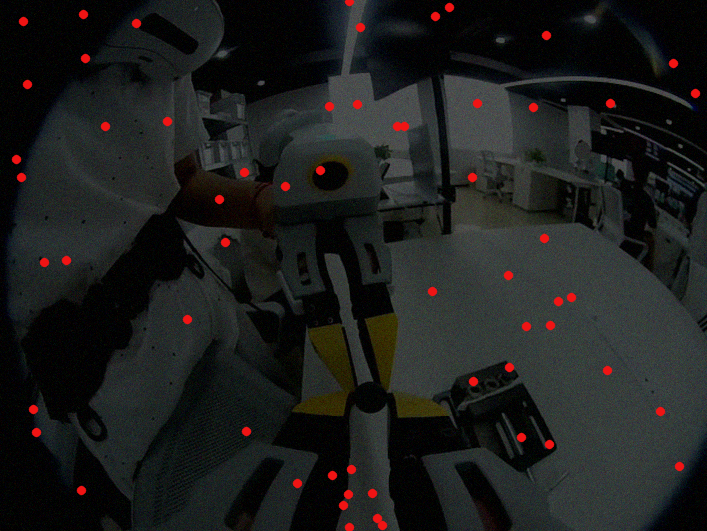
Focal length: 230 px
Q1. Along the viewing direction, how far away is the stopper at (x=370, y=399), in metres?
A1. 0.11

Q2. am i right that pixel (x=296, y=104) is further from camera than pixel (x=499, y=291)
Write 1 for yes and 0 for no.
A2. 1

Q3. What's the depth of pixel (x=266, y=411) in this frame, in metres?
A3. 0.26

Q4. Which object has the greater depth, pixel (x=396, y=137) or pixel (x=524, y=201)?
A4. pixel (x=396, y=137)

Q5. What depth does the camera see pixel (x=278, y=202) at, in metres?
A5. 0.15

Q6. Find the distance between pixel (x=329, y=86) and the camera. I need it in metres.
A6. 3.11

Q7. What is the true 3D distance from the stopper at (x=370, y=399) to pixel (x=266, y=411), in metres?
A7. 0.24

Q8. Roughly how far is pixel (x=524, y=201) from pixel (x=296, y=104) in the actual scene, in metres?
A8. 4.28

